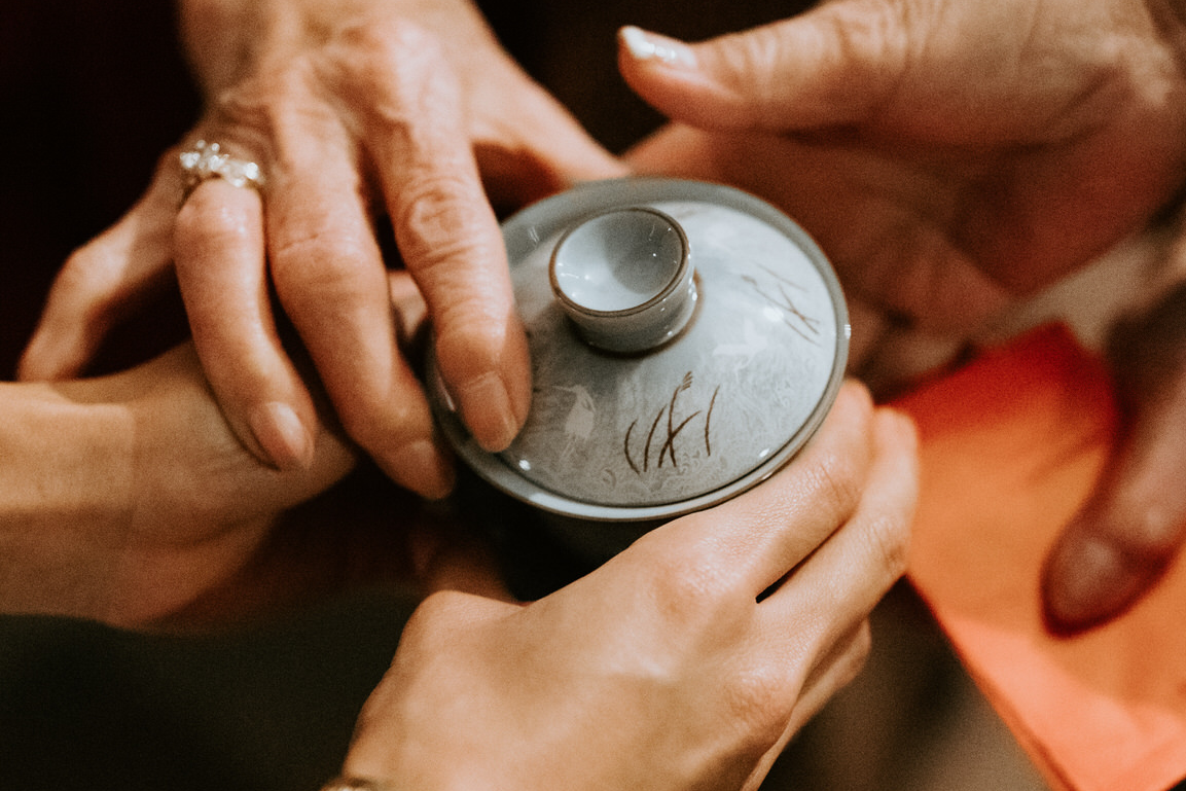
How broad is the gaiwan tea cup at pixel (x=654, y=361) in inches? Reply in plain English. Edge to edge, the gaiwan tea cup at pixel (x=654, y=361) spans 3.9 inches.
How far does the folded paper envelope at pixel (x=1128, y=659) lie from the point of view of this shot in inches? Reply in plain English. In this image, the depth of the folded paper envelope at pixel (x=1128, y=659) is roughly 16.7 inches.
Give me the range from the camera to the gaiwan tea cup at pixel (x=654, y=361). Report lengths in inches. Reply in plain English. Looking through the camera, the gaiwan tea cup at pixel (x=654, y=361) is about 14.9 inches away.
